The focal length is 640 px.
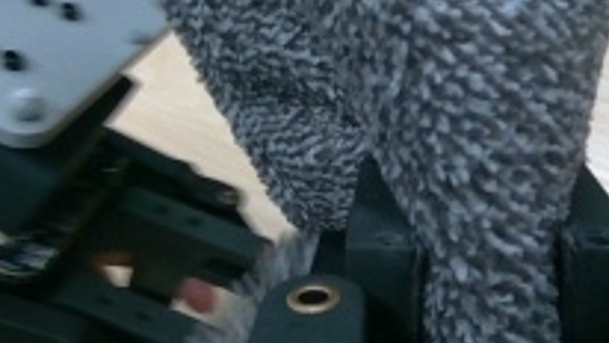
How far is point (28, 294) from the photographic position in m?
0.175

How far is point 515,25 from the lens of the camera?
0.070 metres

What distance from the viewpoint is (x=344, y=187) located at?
102 millimetres

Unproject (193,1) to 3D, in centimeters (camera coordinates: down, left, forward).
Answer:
(-2.6, 1.6, 10.2)

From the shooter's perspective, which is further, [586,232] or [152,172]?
[152,172]

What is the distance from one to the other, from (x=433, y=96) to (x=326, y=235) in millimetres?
32

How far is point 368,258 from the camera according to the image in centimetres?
7.7

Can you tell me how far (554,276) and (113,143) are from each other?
0.154 meters

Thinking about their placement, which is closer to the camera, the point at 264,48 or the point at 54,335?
the point at 264,48

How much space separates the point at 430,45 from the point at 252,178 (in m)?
0.274

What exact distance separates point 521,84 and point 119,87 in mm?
126

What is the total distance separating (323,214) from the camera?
0.346 ft

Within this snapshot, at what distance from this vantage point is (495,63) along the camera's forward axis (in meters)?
0.071

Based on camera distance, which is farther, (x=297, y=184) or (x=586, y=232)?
(x=297, y=184)

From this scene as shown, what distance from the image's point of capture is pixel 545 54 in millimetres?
71

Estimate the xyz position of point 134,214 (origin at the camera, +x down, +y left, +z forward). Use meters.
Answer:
(0.012, 0.048, 0.195)

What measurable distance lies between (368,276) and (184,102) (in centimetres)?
32.9

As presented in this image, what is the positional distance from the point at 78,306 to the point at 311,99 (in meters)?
0.103

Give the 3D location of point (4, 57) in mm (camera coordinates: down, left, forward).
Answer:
(-25, 65, 153)

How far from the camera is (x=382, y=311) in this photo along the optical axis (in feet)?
0.254

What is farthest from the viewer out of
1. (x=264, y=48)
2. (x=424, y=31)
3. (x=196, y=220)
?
(x=196, y=220)

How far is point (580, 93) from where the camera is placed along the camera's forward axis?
74 millimetres

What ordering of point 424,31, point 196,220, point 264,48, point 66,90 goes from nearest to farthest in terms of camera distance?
point 424,31 → point 264,48 → point 66,90 → point 196,220
